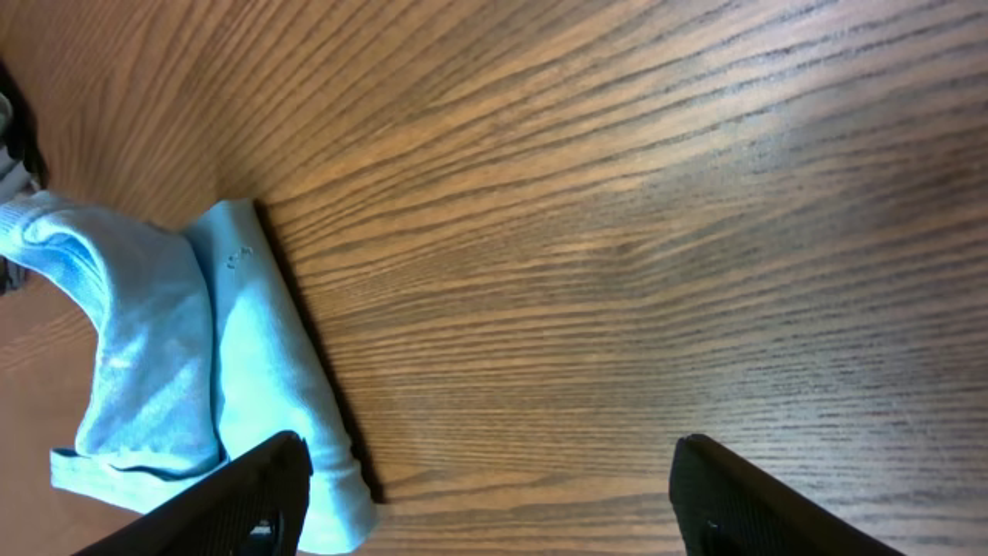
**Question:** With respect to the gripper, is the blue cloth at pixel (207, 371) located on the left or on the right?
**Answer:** left

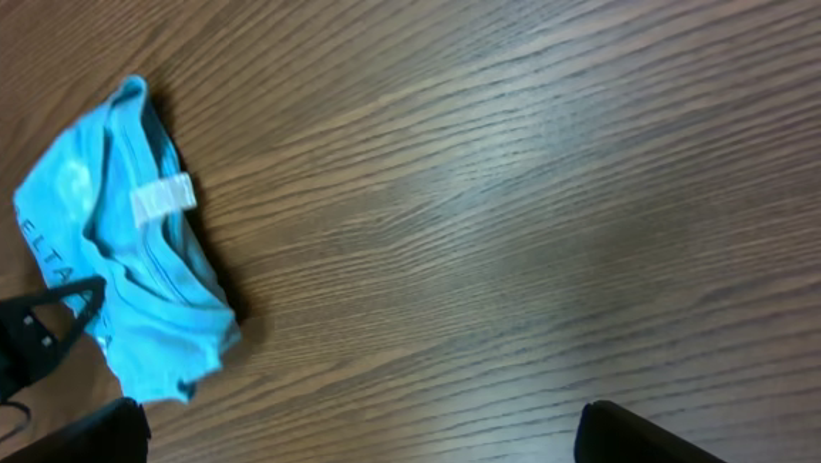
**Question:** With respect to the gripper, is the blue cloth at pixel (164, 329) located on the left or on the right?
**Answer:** left

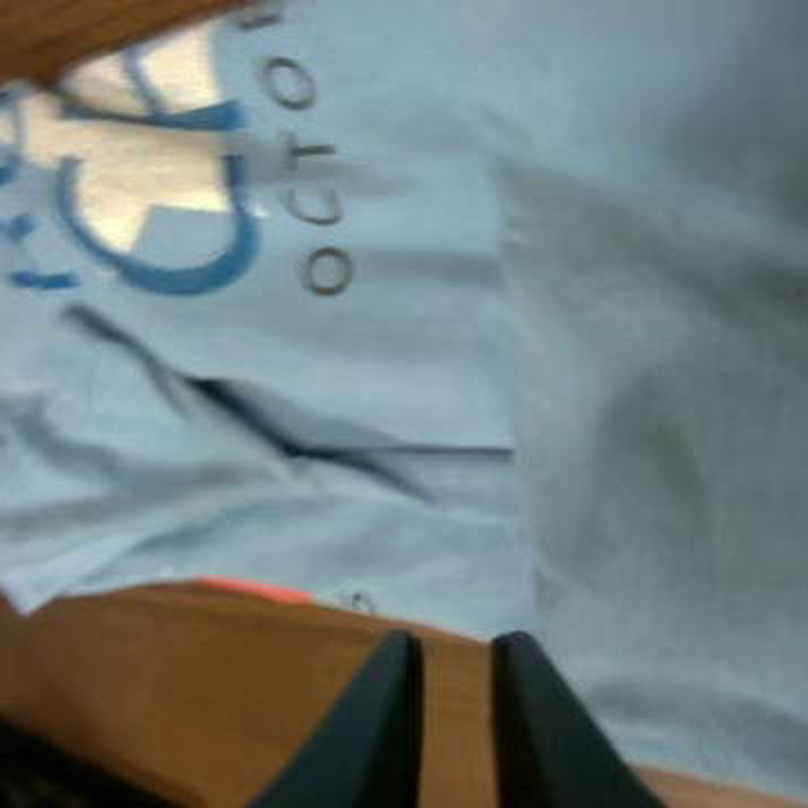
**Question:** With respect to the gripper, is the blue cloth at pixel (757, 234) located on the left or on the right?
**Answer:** right

